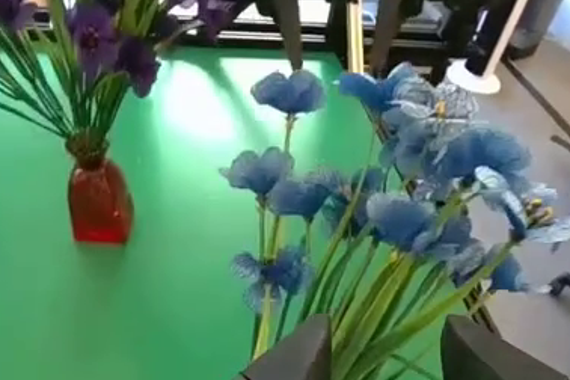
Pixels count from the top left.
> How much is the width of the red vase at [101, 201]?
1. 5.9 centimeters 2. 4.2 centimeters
1
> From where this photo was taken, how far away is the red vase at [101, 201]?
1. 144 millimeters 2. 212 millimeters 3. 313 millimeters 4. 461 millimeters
4
